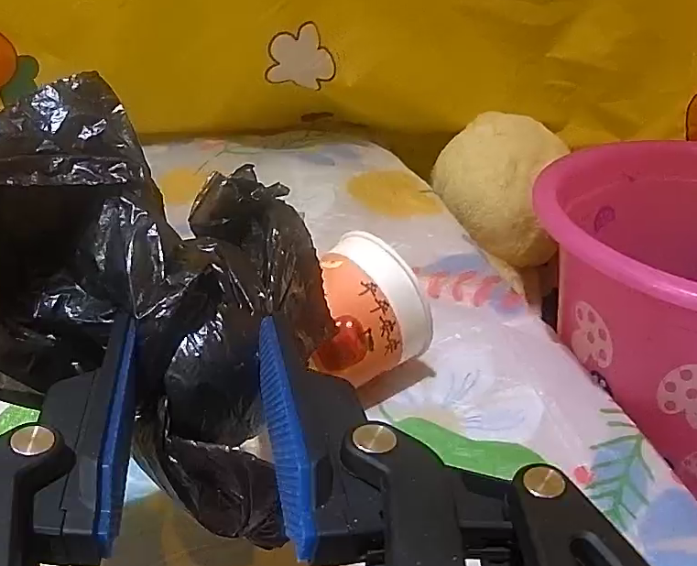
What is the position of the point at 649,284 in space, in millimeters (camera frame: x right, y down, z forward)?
(125, 5, 208)

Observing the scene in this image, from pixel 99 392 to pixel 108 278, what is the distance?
0.118 ft

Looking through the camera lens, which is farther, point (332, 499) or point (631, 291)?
point (631, 291)

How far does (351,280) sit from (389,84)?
317 millimetres

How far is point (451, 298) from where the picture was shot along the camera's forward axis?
0.341m

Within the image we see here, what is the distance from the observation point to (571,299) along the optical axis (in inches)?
11.40

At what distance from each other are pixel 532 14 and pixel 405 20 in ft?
0.500

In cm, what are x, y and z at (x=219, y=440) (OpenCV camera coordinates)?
(-2.5, 3.3, 11.3)

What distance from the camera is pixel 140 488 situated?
8.86 inches

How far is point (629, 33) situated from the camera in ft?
1.686

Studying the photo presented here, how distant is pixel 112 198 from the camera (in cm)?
11.9

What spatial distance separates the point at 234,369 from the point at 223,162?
404 millimetres

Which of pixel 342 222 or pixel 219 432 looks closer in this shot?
pixel 219 432

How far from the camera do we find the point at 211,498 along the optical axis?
0.333ft

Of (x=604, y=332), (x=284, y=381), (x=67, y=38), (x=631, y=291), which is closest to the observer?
(x=284, y=381)

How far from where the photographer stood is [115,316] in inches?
4.37

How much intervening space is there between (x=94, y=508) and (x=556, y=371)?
0.259 m

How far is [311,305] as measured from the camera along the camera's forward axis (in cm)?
15.0

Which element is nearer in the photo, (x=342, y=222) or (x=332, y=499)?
(x=332, y=499)

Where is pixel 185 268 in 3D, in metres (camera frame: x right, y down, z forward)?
(-0.035, -0.003, 0.119)

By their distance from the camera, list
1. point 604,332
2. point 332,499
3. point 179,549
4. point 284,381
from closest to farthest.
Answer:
point 332,499
point 284,381
point 179,549
point 604,332

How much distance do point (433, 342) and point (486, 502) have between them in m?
0.232

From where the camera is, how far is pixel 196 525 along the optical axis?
0.212m
